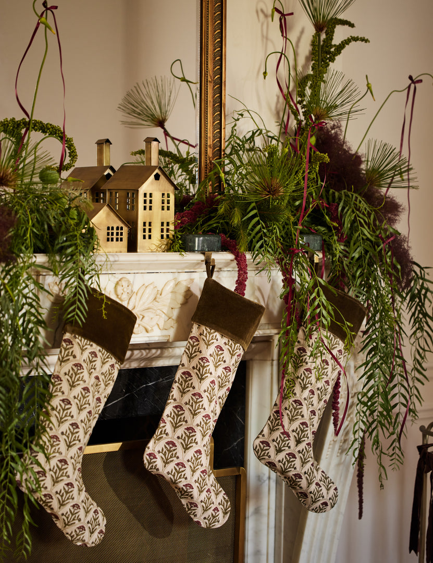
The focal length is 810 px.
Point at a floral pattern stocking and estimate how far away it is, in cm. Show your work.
Pixel: (71, 439)
Opposite edges: (63, 532), (82, 338)
Apparent size = sqrt((82 - 63)**2 + (532 - 338)**2) = 195 px
True size ~ 36.3 cm
Depth = focal length * true size / apparent size = 810 * 36.3 / 195 = 150.8 cm
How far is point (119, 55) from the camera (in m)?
1.64
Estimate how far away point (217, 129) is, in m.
1.77
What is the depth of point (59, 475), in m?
1.48
